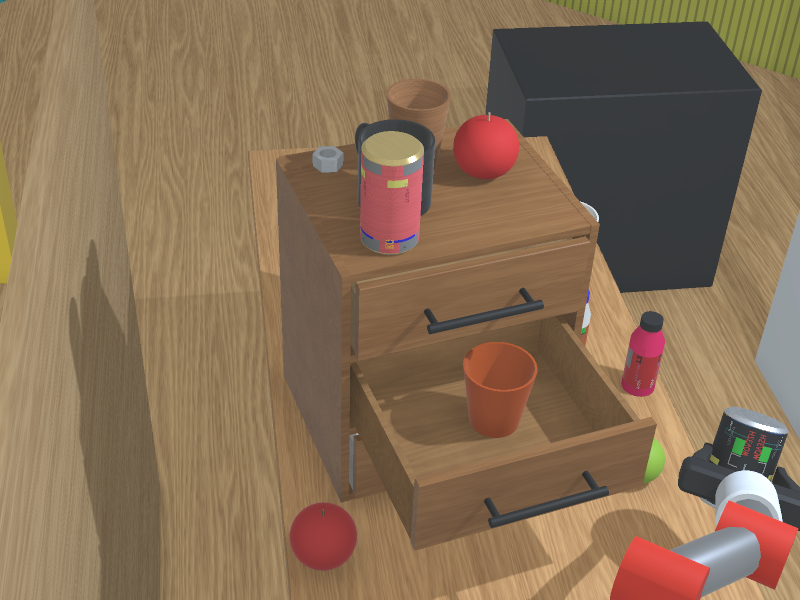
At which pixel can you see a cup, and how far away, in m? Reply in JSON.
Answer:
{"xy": [499, 374], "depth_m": 1.426}

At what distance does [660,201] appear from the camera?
3.091m

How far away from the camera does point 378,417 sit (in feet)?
4.295

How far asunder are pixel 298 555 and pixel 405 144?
0.495 meters

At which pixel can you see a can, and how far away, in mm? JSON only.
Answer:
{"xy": [391, 192], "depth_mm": 1241}

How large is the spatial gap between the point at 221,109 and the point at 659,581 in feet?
10.675

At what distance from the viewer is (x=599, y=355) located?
172.4cm

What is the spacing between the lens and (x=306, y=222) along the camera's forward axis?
4.466ft

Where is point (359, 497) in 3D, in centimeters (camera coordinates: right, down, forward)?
(-5.1, 24.7, 147.7)

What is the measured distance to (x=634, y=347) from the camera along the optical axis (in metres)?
1.615

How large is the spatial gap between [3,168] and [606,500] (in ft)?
7.138

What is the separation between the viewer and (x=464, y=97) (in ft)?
13.461

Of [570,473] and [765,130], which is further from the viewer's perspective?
[765,130]

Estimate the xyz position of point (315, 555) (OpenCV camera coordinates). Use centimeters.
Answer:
(-9.7, 29.4, 136.1)

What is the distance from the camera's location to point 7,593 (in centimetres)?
94.3

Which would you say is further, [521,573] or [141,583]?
[141,583]

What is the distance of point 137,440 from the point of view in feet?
7.115

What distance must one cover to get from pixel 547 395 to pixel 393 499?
0.861 ft

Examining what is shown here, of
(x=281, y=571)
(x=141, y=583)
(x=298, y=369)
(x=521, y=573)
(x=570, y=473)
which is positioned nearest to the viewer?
(x=570, y=473)
